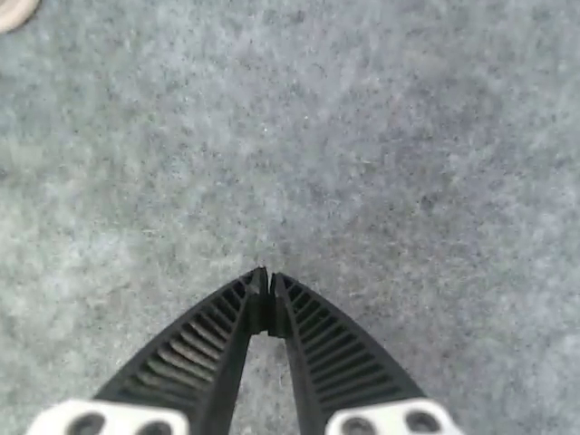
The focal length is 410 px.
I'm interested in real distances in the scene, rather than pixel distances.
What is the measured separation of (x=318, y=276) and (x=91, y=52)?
11.4 cm

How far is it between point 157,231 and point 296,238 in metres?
0.05

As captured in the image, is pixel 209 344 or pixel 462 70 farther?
pixel 462 70

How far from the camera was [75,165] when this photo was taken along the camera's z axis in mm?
143

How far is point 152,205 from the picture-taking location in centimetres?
14.2

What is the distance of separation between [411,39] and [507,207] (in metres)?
0.07

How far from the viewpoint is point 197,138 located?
0.474ft

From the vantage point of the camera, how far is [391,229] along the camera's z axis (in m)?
0.14

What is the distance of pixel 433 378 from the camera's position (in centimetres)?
13.8

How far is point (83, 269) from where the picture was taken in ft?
0.46

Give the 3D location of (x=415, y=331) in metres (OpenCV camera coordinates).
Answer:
(0.040, 0.038, 0.139)

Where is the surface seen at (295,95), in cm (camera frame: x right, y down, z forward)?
(-0.1, -4.4, 14.6)

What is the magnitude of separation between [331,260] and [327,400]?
0.203 feet

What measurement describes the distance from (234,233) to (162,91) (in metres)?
0.06

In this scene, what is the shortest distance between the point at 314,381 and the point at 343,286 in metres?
0.06

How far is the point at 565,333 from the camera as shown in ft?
0.46

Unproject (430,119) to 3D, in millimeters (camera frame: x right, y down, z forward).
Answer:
(47, -35, 146)

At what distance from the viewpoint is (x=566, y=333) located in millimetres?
140

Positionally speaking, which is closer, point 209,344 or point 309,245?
point 209,344

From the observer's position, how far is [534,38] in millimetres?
149

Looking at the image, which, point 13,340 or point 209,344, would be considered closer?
point 209,344
